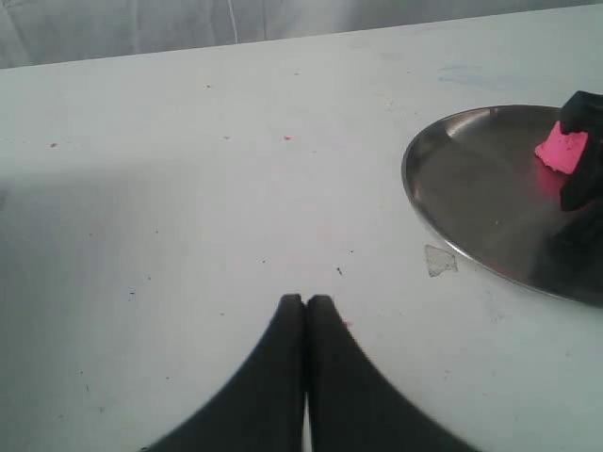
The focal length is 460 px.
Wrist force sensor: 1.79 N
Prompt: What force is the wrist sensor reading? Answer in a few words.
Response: 1.79 N

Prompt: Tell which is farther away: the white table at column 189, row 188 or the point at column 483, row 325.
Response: the white table at column 189, row 188

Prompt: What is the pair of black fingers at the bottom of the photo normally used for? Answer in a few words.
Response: Gripping and picking up objects

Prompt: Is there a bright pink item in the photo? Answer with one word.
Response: Yes

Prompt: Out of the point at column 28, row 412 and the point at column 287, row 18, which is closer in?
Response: the point at column 28, row 412

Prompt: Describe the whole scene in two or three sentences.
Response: A pale tabletop with small dark and red marks fills most of the view. On the right is a round, dark metallic dish with a bright pink object at its far side, partly hidden by a black shape at the photo's edge. Black gripper fingers reach in from the bottom.

